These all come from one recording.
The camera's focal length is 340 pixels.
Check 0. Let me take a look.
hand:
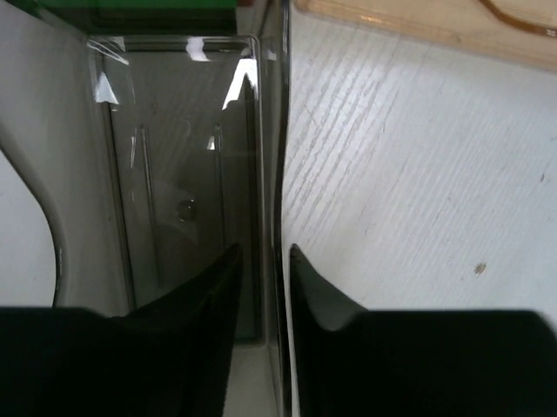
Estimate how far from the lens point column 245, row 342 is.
About 7.1 inches.

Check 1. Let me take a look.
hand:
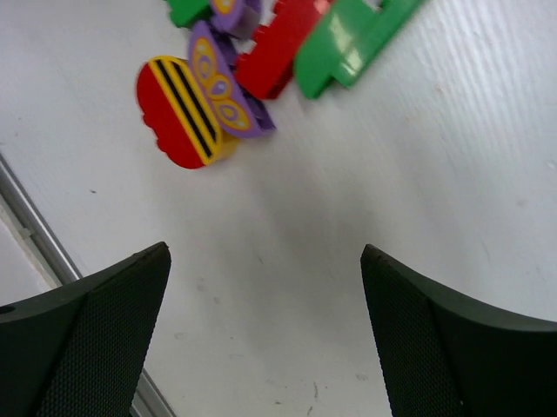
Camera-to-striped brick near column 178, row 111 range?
I'd estimate 7.3 inches.

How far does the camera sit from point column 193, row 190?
9.2 inches from the camera.

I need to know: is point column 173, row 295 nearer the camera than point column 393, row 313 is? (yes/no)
no

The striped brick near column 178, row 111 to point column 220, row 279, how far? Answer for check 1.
Approximately 4.9 inches.

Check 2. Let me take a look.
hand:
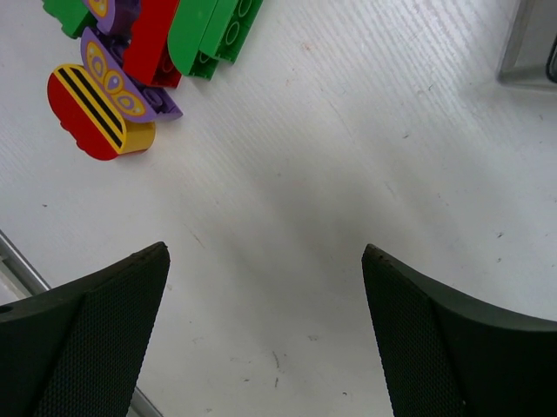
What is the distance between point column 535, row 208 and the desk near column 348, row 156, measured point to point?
Just about 4.4 inches.

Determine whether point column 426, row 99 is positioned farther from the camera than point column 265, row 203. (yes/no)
no

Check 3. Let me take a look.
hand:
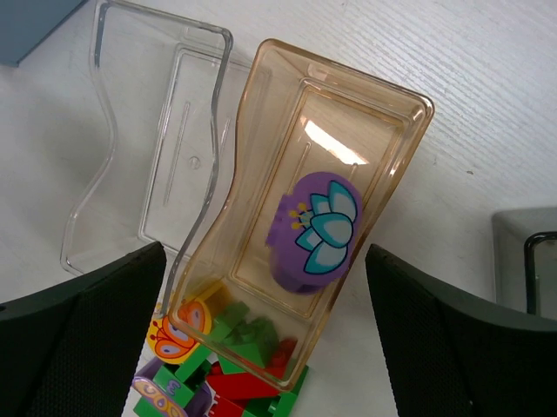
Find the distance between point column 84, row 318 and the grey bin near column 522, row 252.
That's roughly 6.2 inches.

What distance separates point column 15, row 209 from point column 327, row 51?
Around 12.1 inches.

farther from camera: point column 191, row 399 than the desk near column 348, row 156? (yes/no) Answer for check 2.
yes

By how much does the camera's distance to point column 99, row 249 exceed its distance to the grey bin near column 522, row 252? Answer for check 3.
The gap is 6.0 inches.

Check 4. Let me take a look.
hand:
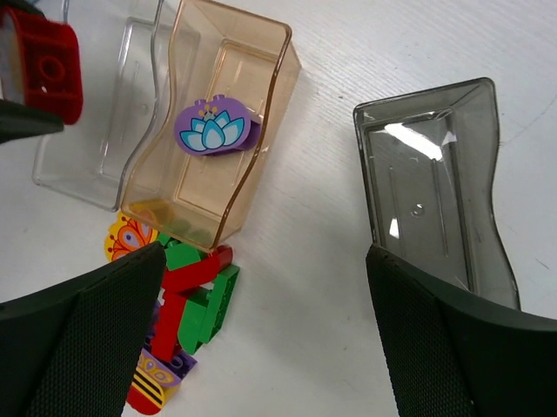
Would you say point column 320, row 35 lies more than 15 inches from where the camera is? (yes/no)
no

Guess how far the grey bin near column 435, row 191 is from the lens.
Its depth is about 10.5 inches.

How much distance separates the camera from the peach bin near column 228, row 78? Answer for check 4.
The peach bin near column 228, row 78 sits about 11.4 inches away.

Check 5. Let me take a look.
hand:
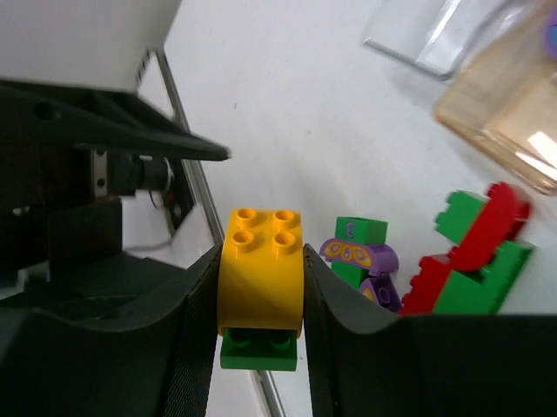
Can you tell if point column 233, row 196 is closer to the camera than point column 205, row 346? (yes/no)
no

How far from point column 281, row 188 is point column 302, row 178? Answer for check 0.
Best guess: 0.4 inches.

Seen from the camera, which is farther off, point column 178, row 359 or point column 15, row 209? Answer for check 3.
Farther: point column 15, row 209

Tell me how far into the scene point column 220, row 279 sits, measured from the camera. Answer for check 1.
Maybe 9.9 inches.

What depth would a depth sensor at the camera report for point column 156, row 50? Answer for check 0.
Its depth is about 5.5 inches.

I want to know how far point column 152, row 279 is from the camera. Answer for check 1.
I'd estimate 5.2 inches.

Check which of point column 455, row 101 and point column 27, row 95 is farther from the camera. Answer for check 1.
That would be point column 27, row 95.

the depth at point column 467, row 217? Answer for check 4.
Roughly 10.3 inches.

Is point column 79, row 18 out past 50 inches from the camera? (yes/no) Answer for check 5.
no

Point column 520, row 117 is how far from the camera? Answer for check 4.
Roughly 9.7 inches from the viewpoint.

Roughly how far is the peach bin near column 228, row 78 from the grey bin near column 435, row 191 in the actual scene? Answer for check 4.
Looks like 7.6 inches.

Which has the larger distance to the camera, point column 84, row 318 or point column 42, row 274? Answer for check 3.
My answer is point column 42, row 274.

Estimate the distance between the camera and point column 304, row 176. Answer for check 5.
Maybe 14.8 inches.

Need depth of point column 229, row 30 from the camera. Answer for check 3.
That's 8.6 inches.

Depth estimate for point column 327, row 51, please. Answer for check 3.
I'd say 8.0 inches.

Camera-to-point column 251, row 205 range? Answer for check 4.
11.8 inches or so.

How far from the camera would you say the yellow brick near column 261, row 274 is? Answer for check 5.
Somewhere near 4.8 inches.

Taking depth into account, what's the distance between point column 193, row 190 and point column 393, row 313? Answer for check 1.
~6.5 inches

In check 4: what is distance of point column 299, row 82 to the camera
Estimated at 11.0 inches.

